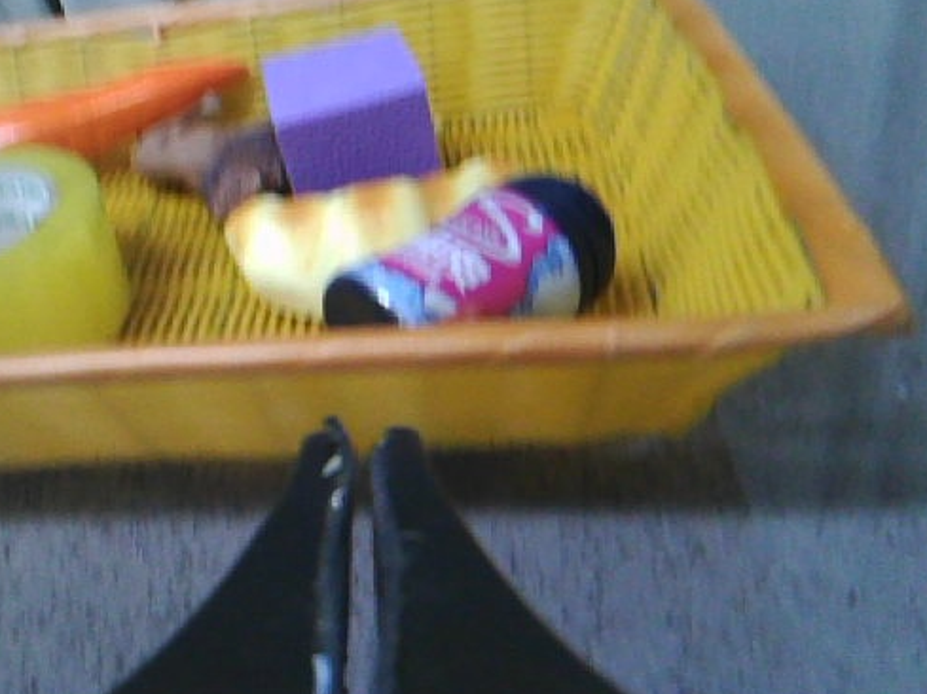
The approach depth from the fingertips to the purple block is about 9.4 inches.
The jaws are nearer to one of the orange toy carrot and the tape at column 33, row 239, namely the tape.
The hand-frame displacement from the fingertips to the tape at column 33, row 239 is 4.0 inches to the left, 1.4 inches down and 7.4 inches forward.
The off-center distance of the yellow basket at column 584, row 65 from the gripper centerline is 4.4 inches to the right.
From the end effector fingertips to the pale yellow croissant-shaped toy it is 7.9 inches.
